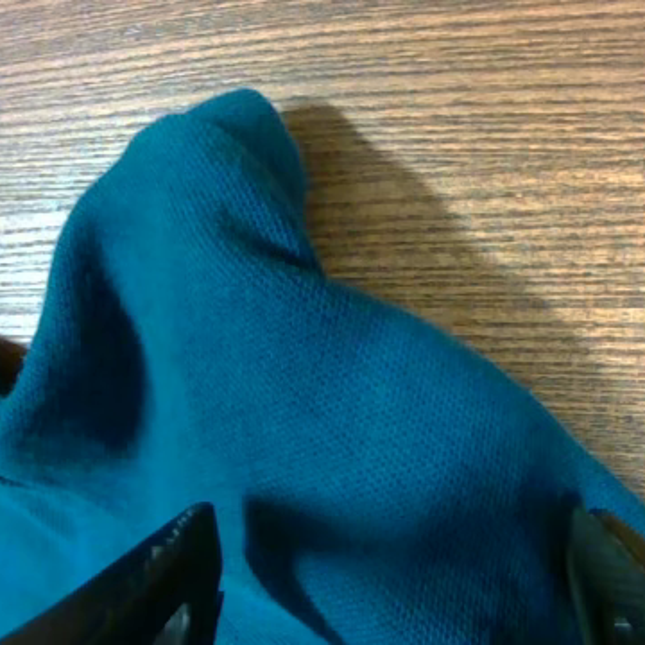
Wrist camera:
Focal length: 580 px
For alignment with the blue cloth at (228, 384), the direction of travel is left.
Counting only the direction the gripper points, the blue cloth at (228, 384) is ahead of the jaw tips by 1.3 cm.
